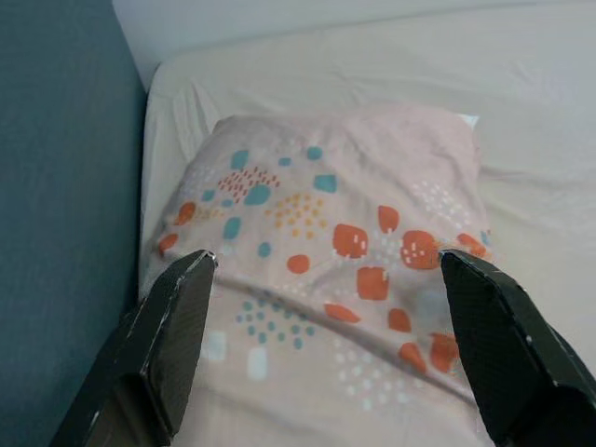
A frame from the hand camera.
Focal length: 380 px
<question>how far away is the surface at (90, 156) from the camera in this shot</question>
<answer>41.5 cm</answer>
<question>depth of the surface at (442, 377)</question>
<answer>27.7 cm</answer>
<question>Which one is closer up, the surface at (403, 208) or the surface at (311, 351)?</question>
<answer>The surface at (311, 351)</answer>
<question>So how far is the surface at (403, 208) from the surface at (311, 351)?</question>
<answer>16.0 cm</answer>
